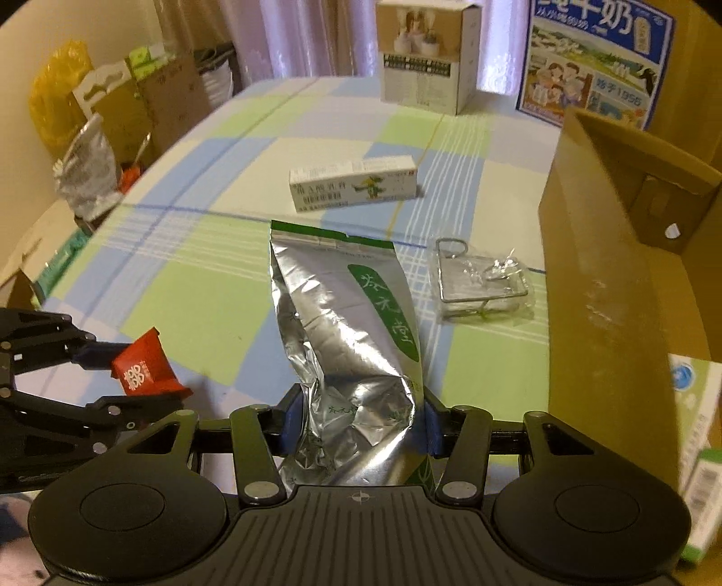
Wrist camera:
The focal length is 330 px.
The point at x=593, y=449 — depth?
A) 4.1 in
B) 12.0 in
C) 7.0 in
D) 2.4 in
D)
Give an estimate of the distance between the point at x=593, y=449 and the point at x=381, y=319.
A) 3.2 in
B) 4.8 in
A)
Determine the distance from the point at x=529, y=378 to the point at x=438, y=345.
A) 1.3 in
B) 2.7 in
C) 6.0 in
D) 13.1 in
B)
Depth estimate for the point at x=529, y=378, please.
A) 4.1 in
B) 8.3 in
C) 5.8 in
B)
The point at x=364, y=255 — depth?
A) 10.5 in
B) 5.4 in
B)
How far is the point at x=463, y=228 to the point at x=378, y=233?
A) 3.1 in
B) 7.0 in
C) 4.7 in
A)
